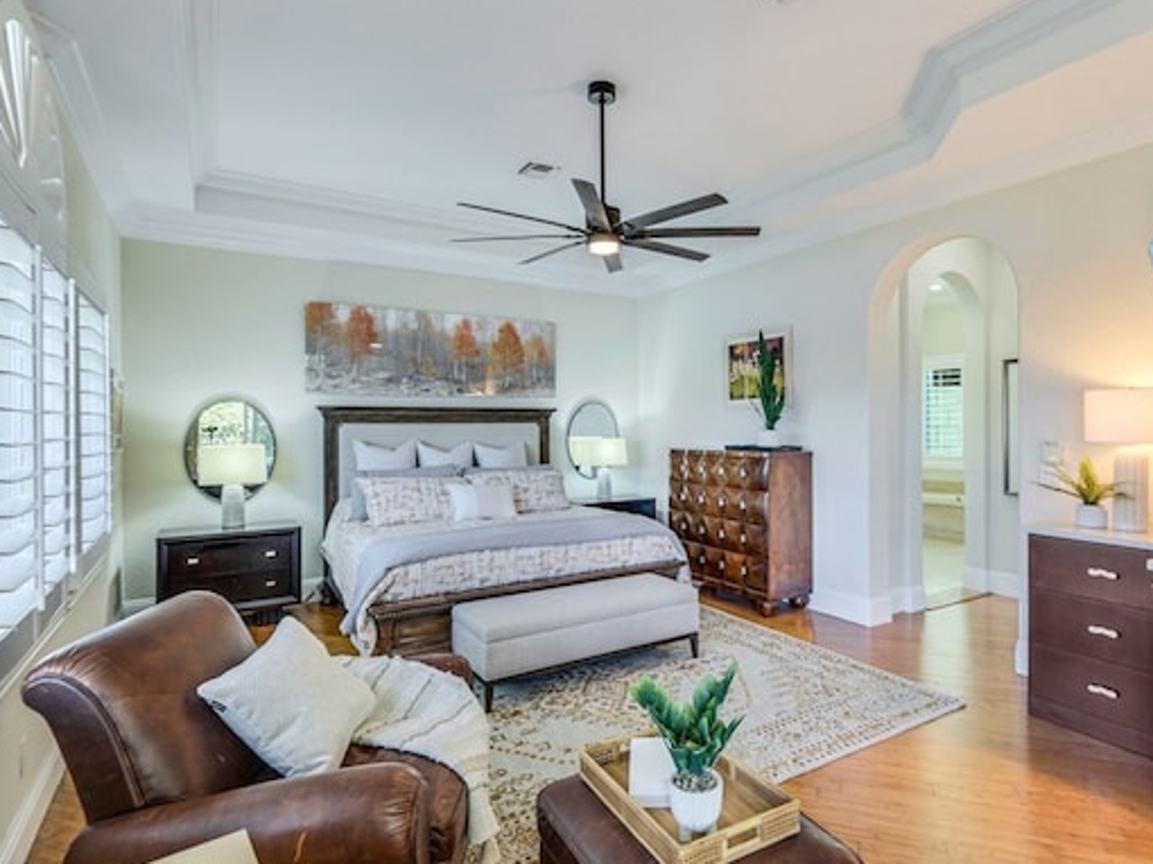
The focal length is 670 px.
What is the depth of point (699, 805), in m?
1.464
